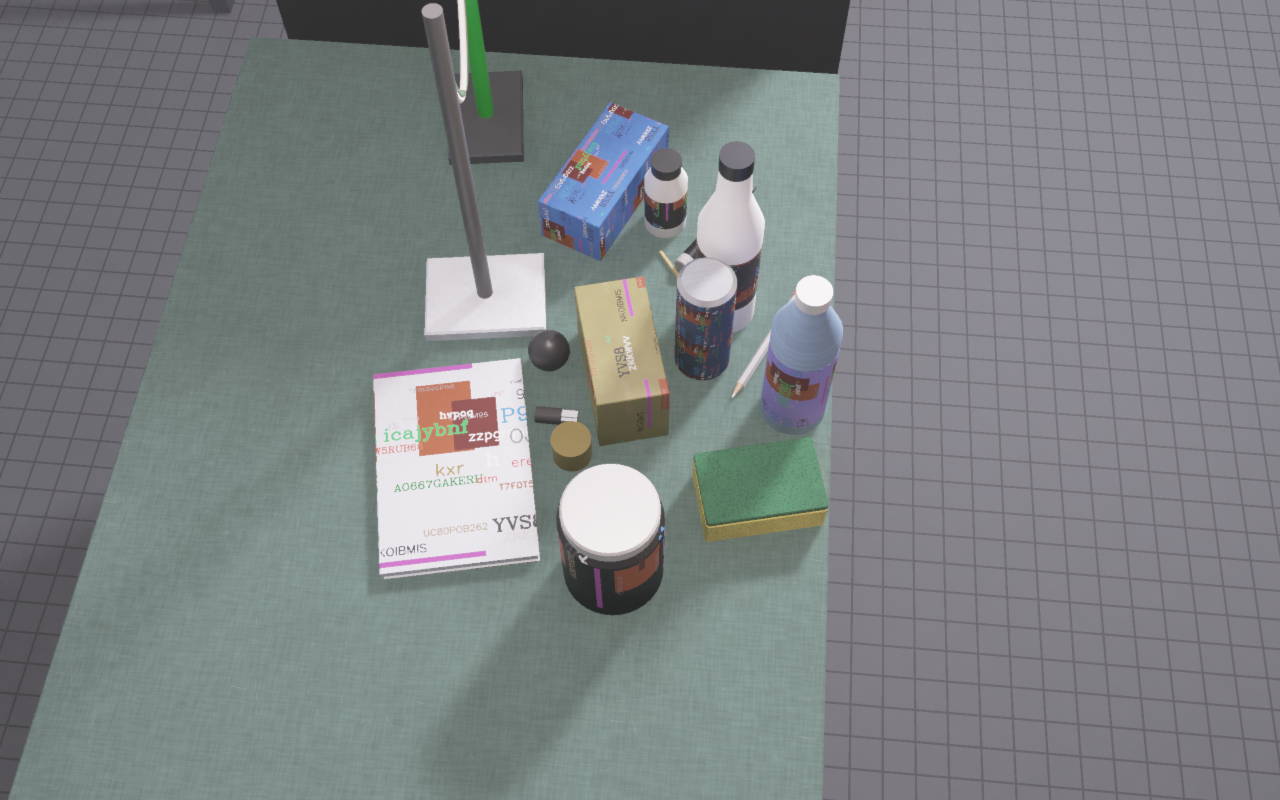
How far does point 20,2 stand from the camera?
2827mm

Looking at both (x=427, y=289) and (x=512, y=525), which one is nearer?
(x=512, y=525)

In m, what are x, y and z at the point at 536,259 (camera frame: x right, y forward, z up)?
(-0.103, 1.332, 0.140)

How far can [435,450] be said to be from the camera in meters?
1.229

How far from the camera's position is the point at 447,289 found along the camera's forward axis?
4.312 feet

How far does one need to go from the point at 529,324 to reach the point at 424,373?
0.365 ft

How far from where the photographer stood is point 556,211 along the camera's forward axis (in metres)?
1.313

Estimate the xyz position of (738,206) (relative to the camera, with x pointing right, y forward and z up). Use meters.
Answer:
(0.085, 1.154, 0.167)

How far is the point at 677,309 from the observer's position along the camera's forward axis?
1.202 metres

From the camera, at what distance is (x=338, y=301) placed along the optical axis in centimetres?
132.6

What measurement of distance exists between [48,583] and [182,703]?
3.941 feet

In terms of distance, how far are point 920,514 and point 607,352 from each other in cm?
116.6

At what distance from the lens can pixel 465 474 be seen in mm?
1217

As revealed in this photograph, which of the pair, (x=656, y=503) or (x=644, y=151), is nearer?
(x=656, y=503)

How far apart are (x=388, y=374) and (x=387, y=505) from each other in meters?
0.137

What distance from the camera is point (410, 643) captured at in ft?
3.777

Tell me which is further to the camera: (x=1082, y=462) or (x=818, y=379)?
(x=1082, y=462)
